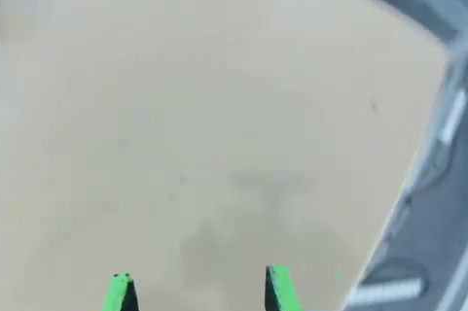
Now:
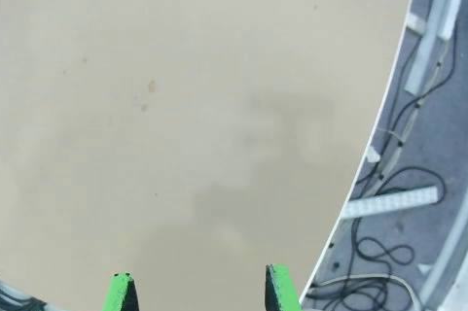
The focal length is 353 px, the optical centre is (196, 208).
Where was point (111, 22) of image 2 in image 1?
[152, 106]
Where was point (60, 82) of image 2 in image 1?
[94, 154]
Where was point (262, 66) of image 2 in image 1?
[288, 173]
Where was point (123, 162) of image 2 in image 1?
[143, 244]
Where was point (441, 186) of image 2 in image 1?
[424, 279]
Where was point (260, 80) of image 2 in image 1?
[284, 186]
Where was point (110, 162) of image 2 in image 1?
[131, 242]
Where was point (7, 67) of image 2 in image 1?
[41, 126]
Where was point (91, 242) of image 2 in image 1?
out of view
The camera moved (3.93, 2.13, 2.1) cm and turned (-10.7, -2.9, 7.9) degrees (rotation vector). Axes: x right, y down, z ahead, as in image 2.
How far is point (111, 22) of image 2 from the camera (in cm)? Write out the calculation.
Same point in image 1: (152, 106)
Lens distortion: too large to triangulate
Depth by eye ≈ 32.0 cm
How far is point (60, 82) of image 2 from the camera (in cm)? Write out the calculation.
Same point in image 1: (94, 154)
Lens distortion: too large to triangulate
Depth by eye ≈ 34.1 cm
